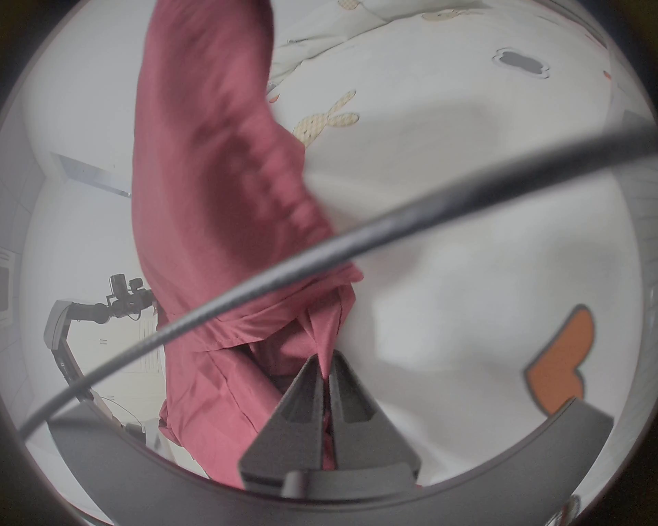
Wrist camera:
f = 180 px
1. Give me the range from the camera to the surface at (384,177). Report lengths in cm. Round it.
9 cm.
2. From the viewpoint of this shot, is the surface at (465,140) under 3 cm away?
No.
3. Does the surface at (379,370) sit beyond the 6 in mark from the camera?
No.
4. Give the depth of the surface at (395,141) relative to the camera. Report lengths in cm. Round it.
9 cm.
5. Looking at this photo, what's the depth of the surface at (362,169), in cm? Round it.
10 cm.
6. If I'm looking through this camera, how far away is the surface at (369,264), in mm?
82 mm.
